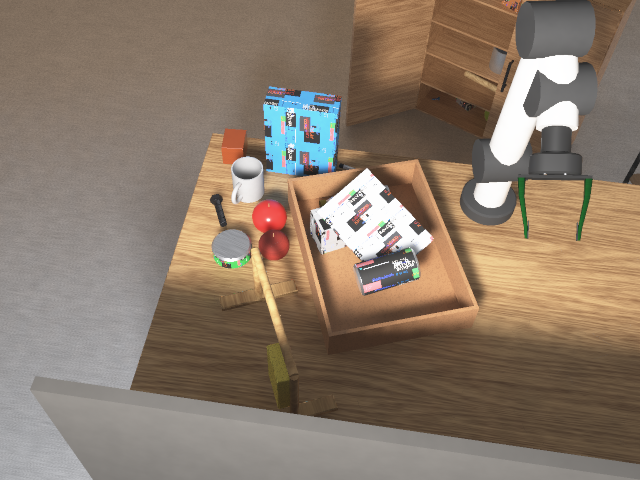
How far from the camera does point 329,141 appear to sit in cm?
158.2

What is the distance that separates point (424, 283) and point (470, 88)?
160.3cm

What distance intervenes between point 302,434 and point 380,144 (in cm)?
209.7

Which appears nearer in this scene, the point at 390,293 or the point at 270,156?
the point at 390,293

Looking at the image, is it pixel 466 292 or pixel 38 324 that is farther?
pixel 38 324

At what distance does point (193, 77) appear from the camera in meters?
3.132

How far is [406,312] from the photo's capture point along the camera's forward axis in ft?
4.839

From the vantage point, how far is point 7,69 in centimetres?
313.1

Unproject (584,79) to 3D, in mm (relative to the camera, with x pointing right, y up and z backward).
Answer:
(461, 279, -1255)

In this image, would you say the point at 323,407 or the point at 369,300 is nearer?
the point at 323,407

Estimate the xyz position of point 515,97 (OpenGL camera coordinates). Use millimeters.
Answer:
(363, 265, -1338)

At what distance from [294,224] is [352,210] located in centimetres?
16.3

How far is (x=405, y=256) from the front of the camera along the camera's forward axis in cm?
140.3

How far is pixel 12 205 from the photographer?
2.688 metres

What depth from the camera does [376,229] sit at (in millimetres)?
1482

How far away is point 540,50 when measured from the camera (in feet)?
3.935

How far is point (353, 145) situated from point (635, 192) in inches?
54.93
